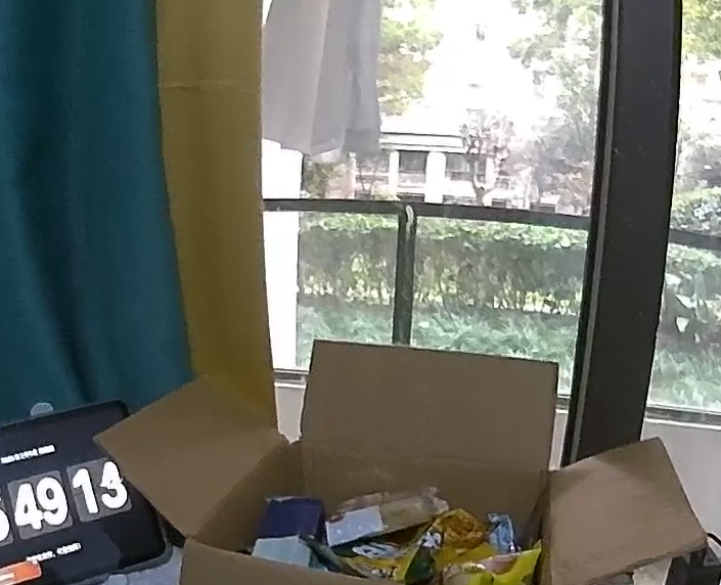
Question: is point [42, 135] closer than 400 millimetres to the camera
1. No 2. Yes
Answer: 1.

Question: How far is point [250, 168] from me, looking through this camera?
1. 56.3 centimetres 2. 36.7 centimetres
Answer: 1.

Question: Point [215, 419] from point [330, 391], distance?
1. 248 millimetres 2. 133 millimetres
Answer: 2.

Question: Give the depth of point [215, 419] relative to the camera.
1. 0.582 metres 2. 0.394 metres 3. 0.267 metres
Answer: 1.

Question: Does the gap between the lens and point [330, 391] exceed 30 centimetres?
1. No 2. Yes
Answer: 2.

